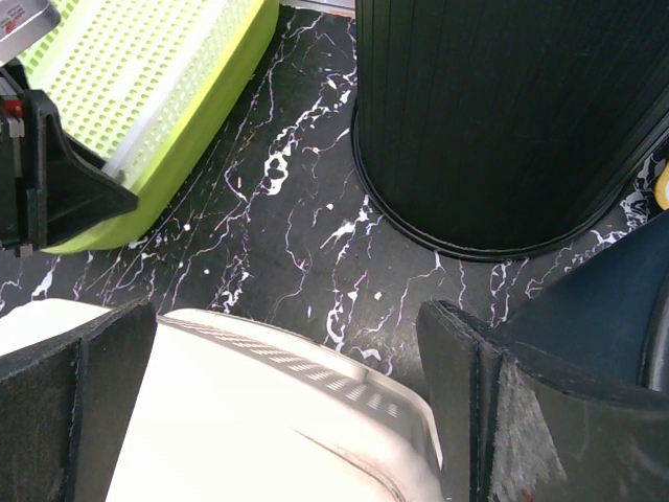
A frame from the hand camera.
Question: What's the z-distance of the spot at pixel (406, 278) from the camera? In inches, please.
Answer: 15 inches

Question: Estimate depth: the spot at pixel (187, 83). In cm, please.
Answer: 35 centimetres

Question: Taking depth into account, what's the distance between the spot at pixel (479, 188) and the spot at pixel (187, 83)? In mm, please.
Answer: 234 millimetres

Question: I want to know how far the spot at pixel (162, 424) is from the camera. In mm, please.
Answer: 185 millimetres

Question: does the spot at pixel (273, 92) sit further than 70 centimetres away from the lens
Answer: Nope

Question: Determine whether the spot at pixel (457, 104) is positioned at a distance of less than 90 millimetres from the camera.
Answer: Nope

